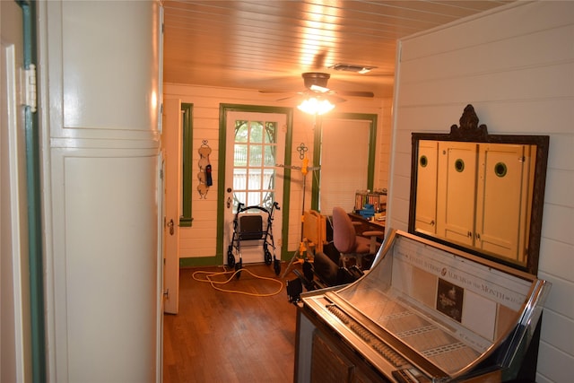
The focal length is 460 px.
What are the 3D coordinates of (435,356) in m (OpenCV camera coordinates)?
(0.60, 0.67, 1.86)

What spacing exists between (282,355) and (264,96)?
3421 millimetres

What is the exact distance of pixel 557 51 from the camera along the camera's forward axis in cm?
169

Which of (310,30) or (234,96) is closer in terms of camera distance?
(310,30)

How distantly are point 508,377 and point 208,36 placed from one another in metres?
2.30

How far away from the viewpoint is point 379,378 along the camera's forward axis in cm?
187

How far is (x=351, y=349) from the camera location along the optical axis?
2.07 meters

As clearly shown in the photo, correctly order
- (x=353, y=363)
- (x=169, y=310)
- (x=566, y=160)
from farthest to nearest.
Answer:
(x=169, y=310)
(x=353, y=363)
(x=566, y=160)

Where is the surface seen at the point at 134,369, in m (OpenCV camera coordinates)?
(-0.48, 0.56, 1.44)

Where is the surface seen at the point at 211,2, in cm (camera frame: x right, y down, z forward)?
(-34, -84, 204)

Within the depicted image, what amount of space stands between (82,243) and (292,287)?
259cm

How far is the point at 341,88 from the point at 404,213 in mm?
2971

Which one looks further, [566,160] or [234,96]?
[234,96]

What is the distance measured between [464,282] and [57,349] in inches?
64.0

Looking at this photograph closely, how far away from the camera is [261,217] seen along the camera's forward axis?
6.08 meters

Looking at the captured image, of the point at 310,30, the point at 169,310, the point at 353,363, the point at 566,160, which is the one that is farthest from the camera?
the point at 169,310

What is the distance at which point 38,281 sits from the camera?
1239 millimetres

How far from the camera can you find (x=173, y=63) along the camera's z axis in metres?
3.85

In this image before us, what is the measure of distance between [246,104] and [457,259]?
432 centimetres

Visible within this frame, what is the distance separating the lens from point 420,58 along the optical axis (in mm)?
2441

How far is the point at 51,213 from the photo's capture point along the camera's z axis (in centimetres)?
123

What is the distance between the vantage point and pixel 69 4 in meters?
1.21

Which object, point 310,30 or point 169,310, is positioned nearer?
point 310,30
